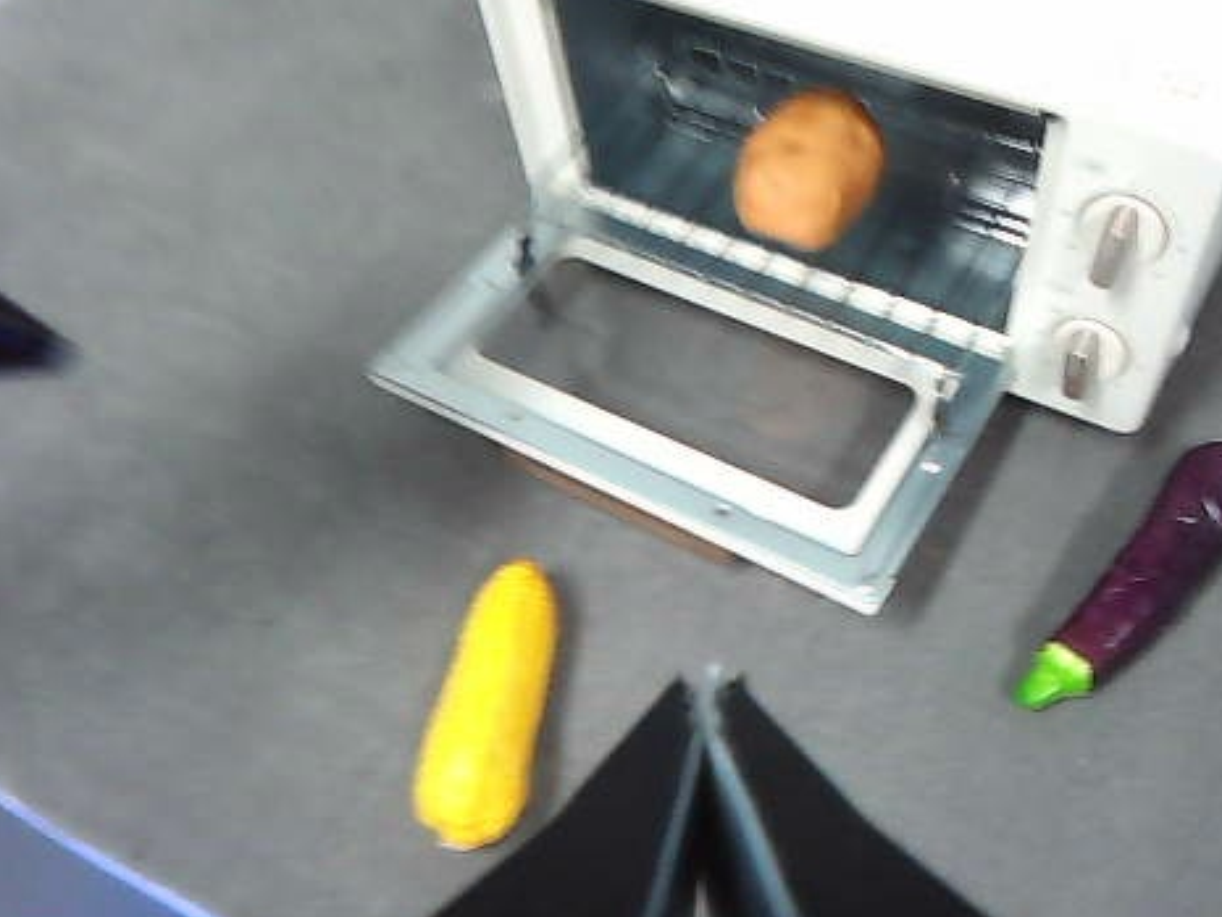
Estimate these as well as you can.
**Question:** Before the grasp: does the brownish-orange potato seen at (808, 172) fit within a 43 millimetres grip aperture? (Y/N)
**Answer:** N

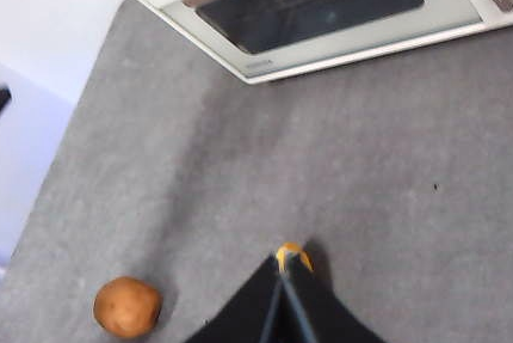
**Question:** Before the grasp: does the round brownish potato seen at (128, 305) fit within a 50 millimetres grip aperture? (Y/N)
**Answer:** N

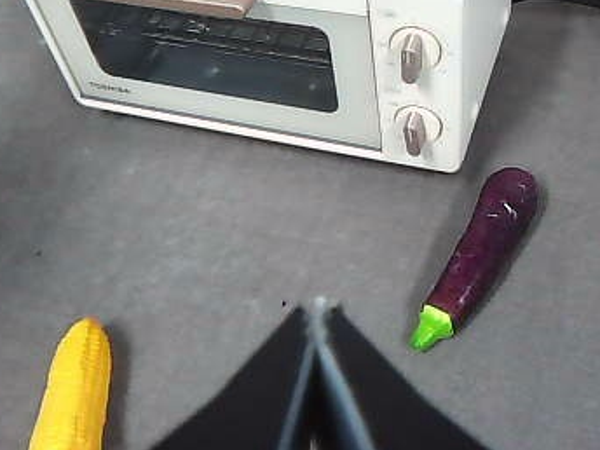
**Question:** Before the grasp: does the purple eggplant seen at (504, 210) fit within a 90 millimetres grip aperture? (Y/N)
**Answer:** Y

